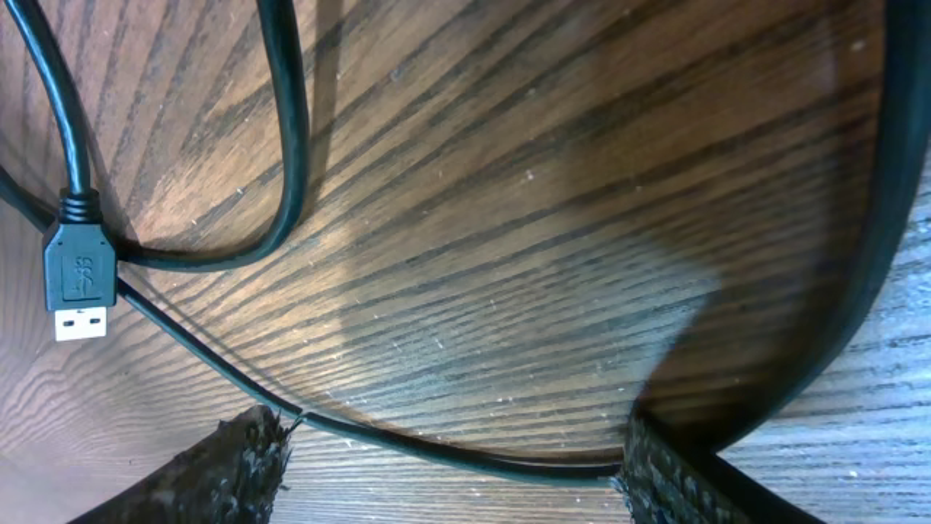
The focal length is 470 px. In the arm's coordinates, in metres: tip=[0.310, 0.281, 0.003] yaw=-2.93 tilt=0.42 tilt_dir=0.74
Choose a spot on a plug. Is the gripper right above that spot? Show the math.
Plug: at (79, 256)
Going straight down, the gripper lands at: (486, 375)
Error right in the image ≈ -0.116 m
Error up in the image ≈ 0.008 m
Image right, in the arm's axes = (cos(yaw), sin(yaw)) = (cos(-2.93), sin(-2.93)) = (-0.978, -0.210)
Image up, in the arm's axes = (-sin(yaw), cos(yaw)) = (0.210, -0.978)
Move = error right * image right + error up * image up = -0.116 * (-0.978, -0.210) + 0.008 * (0.210, -0.978) = (0.115, 0.017) m
New position = tip + move = (0.310, 0.281) + (0.115, 0.017) = (0.425, 0.298) m
Distance to move = sqrt(0.115^2 + 0.017^2) = 0.116 m
Lined up (within 0.02 m)? 0.116 >= 0.02, so no
